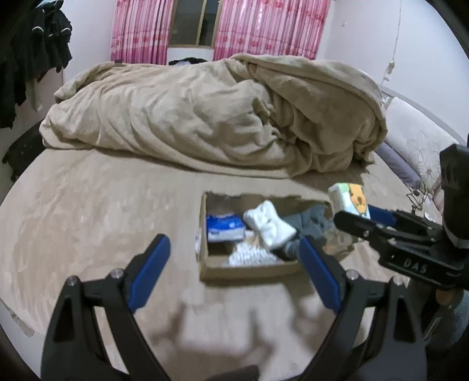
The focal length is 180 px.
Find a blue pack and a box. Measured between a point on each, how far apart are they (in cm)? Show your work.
Blue pack: at (224, 230), depth ≈ 24.5 cm
Box: at (249, 270), depth ≈ 21.7 cm
Offset across the image ≈ 6.0 cm
Depth offset = 24.5 − 21.7 = 2.8 cm
Straight-line distance = √(offset across the image² + depth offset²) = √(6.0² + 2.8²) = 6.6 cm
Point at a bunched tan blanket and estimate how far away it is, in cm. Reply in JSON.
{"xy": [205, 117], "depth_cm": 38.2}
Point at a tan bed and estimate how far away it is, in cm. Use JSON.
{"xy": [87, 211], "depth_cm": 27.3}
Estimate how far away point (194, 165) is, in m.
0.425
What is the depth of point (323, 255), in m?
0.088
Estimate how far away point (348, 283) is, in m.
0.065
